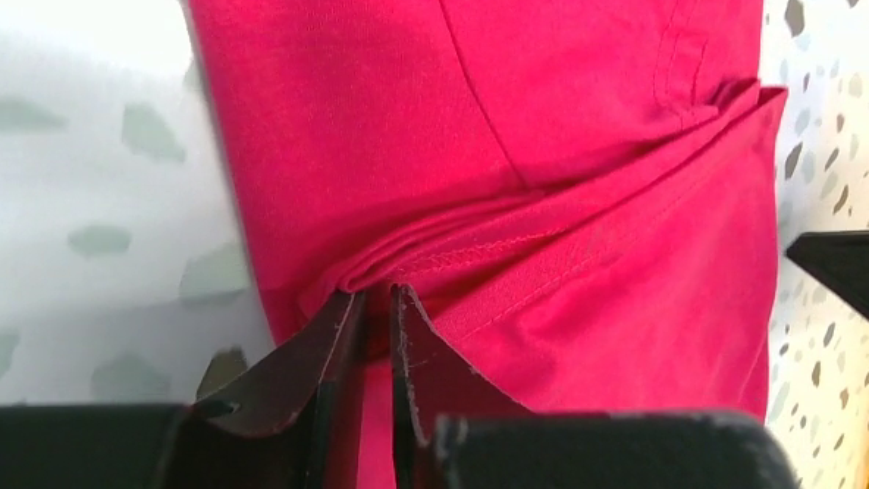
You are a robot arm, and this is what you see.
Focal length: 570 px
How far is the cloth located at (x=479, y=52) in front of your fingers, counting only the direction they point?
[A] 6.1 centimetres
[B] 10.1 centimetres
Answer: A
is the gripper right of the cloth located at (x=479, y=52)
[A] No
[B] Yes
Answer: A
